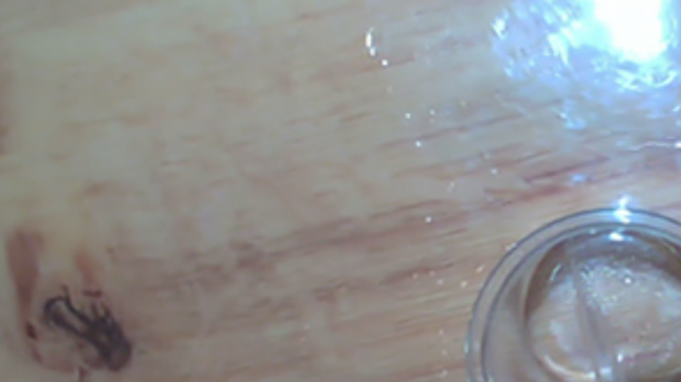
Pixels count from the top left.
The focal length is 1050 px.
- Between point (242, 258) and point (316, 172), what's the distance?
a) 0.038 m
b) 0.059 m
- a
- Please report the distance between the lens and point (82, 93).
a) 0.369 m
b) 0.229 m
- a
- distance camera point (316, 172)
a) 0.582 m
b) 1.612 m
c) 0.969 m
d) 0.350 m
- d
- Find the distance between point (130, 191) and the camera.
a) 0.077 m
b) 0.168 m
c) 0.366 m
- c
- Please estimate how far point (522, 177) lies from point (441, 362).
a) 0.066 m
b) 0.038 m
- a
